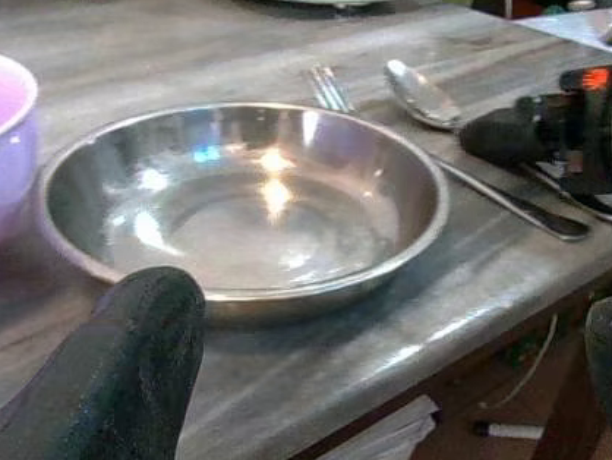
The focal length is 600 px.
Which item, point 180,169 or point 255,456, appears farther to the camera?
point 180,169

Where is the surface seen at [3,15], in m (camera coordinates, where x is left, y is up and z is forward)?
(0.256, 0.181, 0.534)

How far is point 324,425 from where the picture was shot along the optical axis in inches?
7.15

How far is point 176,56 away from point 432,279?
12.18 inches

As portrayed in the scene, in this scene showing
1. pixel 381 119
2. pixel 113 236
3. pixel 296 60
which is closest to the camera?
pixel 113 236

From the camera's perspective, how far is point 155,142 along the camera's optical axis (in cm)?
27.3

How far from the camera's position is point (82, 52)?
0.462 meters

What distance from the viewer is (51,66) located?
43.1 centimetres

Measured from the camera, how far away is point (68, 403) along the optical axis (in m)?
0.062

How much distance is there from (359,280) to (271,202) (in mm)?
96

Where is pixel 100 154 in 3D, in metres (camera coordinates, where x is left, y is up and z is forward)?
(0.084, 0.031, 0.252)

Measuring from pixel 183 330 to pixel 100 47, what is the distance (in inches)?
17.07

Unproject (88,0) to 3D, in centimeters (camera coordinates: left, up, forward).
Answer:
(20.6, 21.7, 59.4)

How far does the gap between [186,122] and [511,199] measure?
0.161m

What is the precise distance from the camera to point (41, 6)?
564 mm

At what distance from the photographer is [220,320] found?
197 mm

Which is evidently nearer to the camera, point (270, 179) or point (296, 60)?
point (270, 179)

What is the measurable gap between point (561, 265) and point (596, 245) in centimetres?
2.8

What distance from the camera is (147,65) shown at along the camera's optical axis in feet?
1.458

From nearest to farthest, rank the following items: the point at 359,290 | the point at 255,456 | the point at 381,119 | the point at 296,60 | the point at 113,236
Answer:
the point at 255,456 < the point at 359,290 < the point at 113,236 < the point at 381,119 < the point at 296,60

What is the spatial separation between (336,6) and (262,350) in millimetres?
496

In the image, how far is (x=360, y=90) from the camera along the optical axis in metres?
0.420
